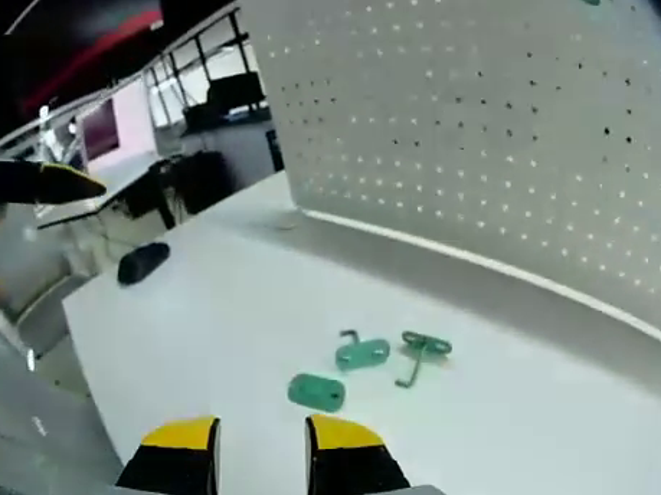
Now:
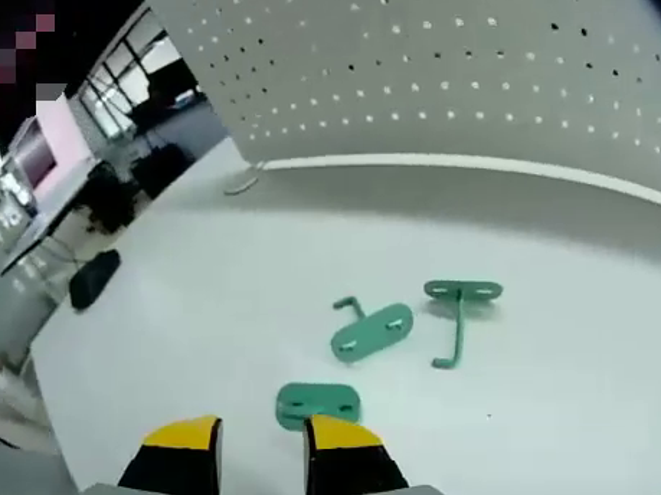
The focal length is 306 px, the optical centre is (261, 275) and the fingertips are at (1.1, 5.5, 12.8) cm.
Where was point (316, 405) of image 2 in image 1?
[317, 390]
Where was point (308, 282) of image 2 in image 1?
[319, 313]
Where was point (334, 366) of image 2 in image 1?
[332, 368]
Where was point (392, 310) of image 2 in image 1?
[377, 342]
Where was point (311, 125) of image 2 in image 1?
[355, 196]
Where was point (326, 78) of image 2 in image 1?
[377, 165]
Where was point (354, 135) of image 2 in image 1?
[384, 213]
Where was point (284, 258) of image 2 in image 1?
[310, 291]
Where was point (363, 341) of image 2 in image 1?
[355, 358]
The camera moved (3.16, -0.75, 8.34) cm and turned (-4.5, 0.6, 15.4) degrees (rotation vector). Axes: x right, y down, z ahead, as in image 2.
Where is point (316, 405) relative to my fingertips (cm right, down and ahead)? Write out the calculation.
Same point in image 1: (317, 390)
Lens distortion: small
Without the rotation = (317, 390) rotated by (4.5, -0.6, -15.4) degrees = (337, 345)
Parallax in y = 345 - 405 = -60 px
Pixels from centre = 345 - 275 = 70 px
Depth = (focal length × move down - pixels from centre × move ahead) / parallax = (306 × (-0.75) - 70 × 8.34) / (-60) = (-229.5 - 583.8) / (-60) = -813.3 / (-60) = 13.6 cm
Right of the camera ≈ 2.6 cm
Down from the camera ≈ 6.2 cm
From the fingertips = (right, down, depth) - fingertips = (2.6, 6.2, 13.6) - (1.1, 5.5, 12.8) = (1.5, 0.7, 0.8) cm
Is that point where the fingertips would close? maybe
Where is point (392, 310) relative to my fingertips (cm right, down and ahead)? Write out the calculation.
Same point in image 1: (377, 342)
Lens distortion: too large to triangulate
Depth ≈ 13.7 cm
Right of the camera ≈ 6.3 cm
Down from the camera ≈ 1.7 cm
From the fingertips = (right, down, depth) - fingertips = (6.3, 1.7, 13.7) - (1.1, 5.5, 12.8) = (5.2, -3.8, 0.9) cm
Is that point where the fingertips would close? no
